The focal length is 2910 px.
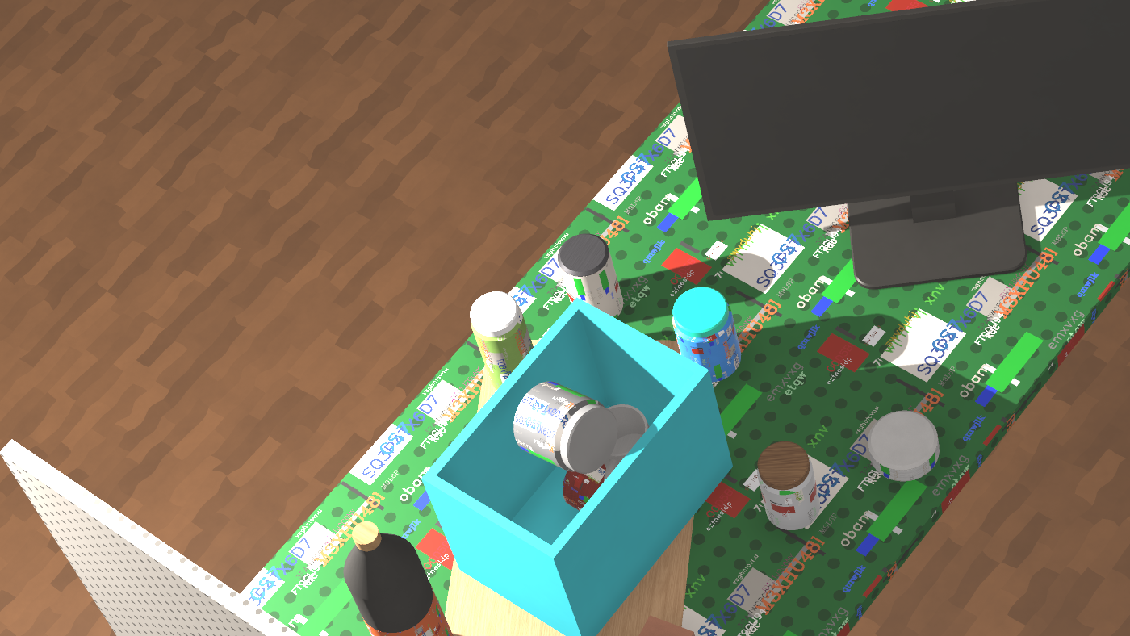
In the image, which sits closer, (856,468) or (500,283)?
(856,468)

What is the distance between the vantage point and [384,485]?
367.8cm

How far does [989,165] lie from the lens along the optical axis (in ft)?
11.927

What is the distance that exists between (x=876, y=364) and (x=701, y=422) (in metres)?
0.296

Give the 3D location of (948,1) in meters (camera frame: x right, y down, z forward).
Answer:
(0.521, -0.430, 3.957)

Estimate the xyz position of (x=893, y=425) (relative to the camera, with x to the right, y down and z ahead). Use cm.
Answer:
(40.1, 13.1, 355.4)

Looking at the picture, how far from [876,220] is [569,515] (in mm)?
565

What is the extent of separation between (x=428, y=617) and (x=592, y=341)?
1.342 ft

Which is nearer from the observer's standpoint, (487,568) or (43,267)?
(487,568)

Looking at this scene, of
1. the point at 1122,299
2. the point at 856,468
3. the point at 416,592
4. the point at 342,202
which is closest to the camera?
the point at 416,592

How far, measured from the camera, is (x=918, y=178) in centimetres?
365.5

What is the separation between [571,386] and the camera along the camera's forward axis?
140.91 inches

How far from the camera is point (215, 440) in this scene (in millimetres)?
4911

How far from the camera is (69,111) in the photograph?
17.664 ft

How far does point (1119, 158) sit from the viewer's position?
3.631m

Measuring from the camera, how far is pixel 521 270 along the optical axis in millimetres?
4997

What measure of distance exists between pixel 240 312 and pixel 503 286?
463 millimetres
